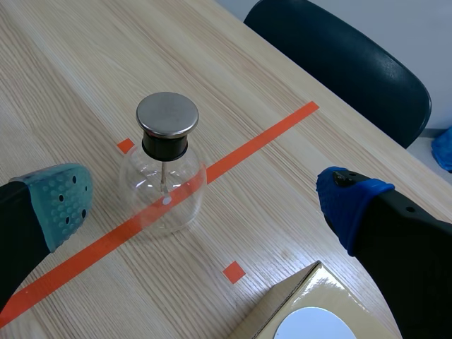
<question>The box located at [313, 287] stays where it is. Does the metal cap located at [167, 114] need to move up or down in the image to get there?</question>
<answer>down</answer>
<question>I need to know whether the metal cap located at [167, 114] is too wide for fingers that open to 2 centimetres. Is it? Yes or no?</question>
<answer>yes</answer>
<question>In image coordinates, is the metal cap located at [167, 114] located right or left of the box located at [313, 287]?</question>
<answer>left</answer>
